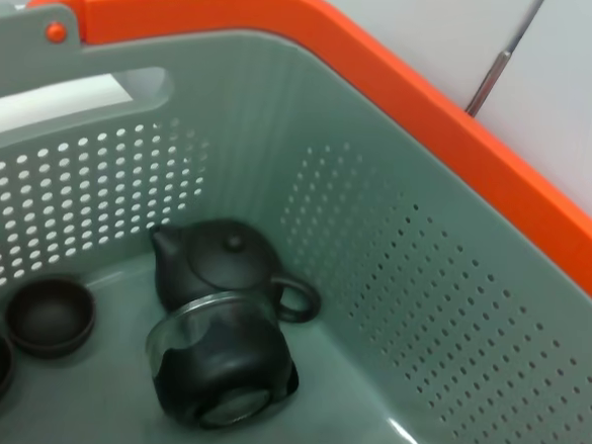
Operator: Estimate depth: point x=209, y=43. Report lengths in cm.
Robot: 31.8
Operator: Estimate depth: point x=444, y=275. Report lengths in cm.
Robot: 31.4
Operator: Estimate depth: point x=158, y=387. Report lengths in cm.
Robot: 32.5
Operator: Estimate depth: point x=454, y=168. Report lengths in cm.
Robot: 28.6
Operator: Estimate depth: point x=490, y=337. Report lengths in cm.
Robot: 30.6
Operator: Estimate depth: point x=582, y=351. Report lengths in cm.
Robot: 26.8
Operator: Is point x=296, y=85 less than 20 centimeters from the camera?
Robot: no
